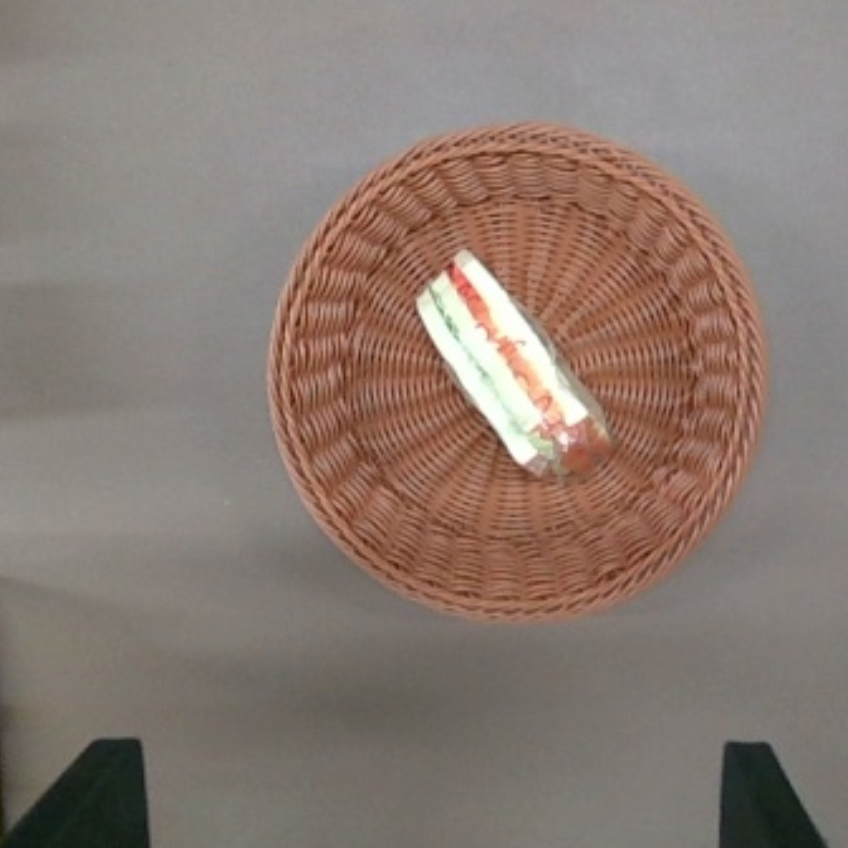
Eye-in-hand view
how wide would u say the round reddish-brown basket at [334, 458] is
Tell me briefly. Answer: To fit around the round reddish-brown basket at [334, 458], the fingers should spread 29.2 cm.
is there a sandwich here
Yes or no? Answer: Yes
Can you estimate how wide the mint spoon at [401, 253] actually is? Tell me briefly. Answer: This photo doesn't show any mint spoon.
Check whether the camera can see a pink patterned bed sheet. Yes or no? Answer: No
